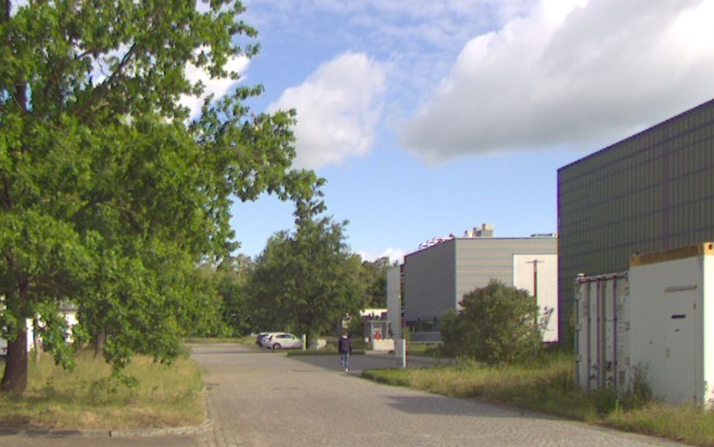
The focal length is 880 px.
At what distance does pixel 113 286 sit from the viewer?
11896 mm

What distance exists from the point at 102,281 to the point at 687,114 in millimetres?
35140

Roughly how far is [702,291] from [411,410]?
5.10 meters

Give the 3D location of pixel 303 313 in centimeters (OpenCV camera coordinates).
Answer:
(-435, 685, 7088)

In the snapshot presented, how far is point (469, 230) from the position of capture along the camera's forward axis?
3105 inches

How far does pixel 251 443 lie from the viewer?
40.3ft

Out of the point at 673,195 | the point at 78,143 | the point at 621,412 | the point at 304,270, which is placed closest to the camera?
the point at 78,143

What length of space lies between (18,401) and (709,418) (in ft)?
33.4

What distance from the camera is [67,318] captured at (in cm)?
1128

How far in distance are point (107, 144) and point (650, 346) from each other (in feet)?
34.1

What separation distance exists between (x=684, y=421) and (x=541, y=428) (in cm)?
187

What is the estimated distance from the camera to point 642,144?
46.0m

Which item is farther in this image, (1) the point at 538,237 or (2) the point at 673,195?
(1) the point at 538,237

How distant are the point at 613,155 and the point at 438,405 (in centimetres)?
3336

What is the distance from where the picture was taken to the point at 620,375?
18.2m

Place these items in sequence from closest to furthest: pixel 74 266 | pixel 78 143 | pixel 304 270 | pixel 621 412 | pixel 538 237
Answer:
pixel 74 266 < pixel 78 143 < pixel 621 412 < pixel 304 270 < pixel 538 237

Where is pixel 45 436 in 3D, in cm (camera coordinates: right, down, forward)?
(-447, 295, 1196)

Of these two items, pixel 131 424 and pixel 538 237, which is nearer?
pixel 131 424

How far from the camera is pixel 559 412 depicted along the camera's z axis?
16.8 meters

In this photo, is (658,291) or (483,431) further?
(658,291)

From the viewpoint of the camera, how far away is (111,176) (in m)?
14.4

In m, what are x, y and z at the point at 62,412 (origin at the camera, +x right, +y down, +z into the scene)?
(-4.68, 2.87, 13.33)

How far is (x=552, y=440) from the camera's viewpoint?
40.8 feet
